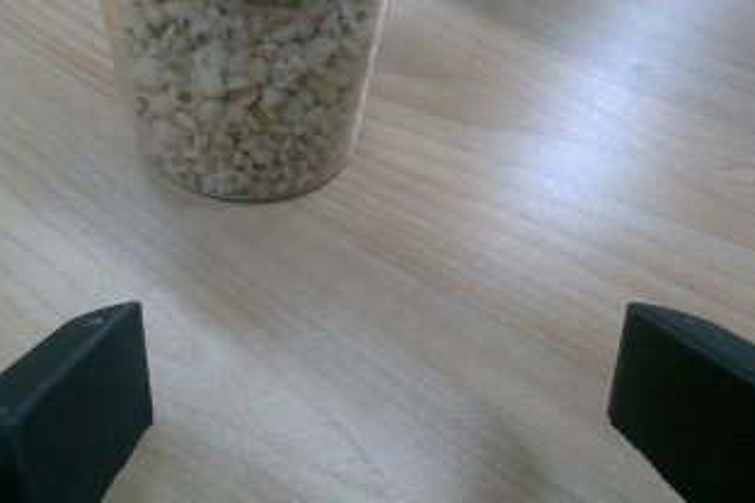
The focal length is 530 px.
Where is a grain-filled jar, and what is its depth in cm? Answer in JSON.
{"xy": [245, 71], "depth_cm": 11.1}
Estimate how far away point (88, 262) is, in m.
0.127
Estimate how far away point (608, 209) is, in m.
0.160
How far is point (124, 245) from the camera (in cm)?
13.1
